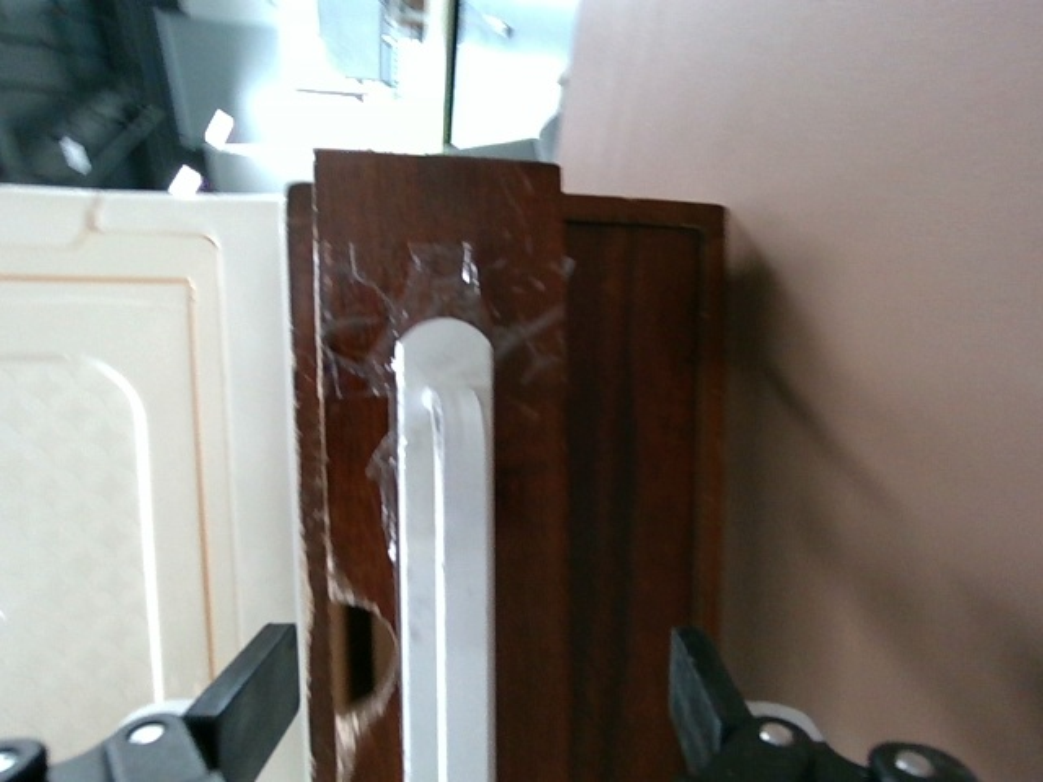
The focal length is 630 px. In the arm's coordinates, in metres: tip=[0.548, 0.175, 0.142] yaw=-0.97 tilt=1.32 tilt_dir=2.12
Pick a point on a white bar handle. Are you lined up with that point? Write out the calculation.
White bar handle: pixel (444, 556)
Going straight down, the gripper lands at: (479, 601)
Gap right in the image ≈ -0.001 m
Gap up in the image ≈ 0.013 m
Image right, in the arm's axes = (cos(yaw), sin(yaw)) = (cos(-0.97), sin(-0.97)) = (0.565, -0.825)
Image up, in the arm's axes = (-sin(yaw), cos(yaw)) = (0.825, 0.565)
Move = gap right × image right + gap up × image up = -0.001 × (0.565, -0.825) + 0.013 × (0.825, 0.565) = (0.010, 0.008) m
Goal = tip + move = (0.548, 0.175) + (0.010, 0.008) = (0.558, 0.183) m
Distance to move = √(0.010² + 0.008²) = 0.013 m
Lined up (within 0.02 m)? 0.013 < 0.02, so yes
